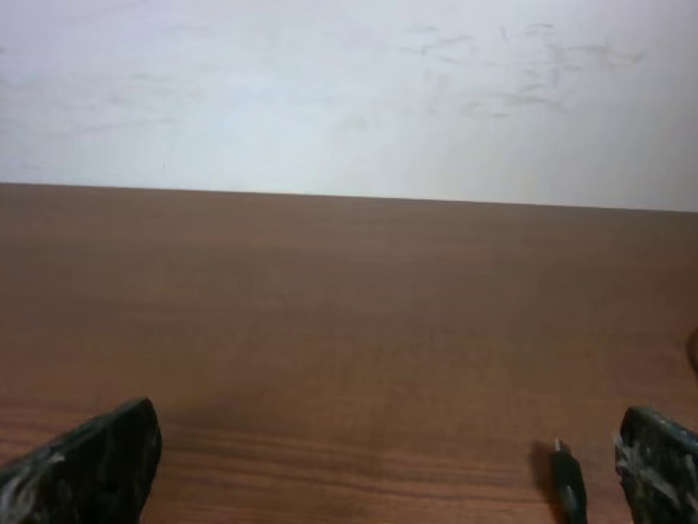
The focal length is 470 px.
How far off is the spot @ (566, 481) from whoever took this picture in cm?
I'd say 24.7 cm.

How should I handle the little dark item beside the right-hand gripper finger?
Hold it gently by its dark body and avoid pressing on its thin tip.

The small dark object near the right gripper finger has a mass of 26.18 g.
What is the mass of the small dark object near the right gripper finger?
Its mass is 26.18 g.

how far the spot at (356, 77) from the spot @ (566, 481)
In cm, please.
My estimate is 46.8 cm.

Which of the spot at (261, 198) and the spot at (668, 350) is the camera farther from?
It's the spot at (261, 198).

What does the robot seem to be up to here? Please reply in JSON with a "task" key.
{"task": "unclear; the open gripper is over a mostly bare table and is not holding anything"}

Order the spot at (679, 332) and the spot at (356, 77) by distance to the camera: which is closest?
Should be the spot at (679, 332).

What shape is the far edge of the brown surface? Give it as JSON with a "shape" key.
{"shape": "straight line"}

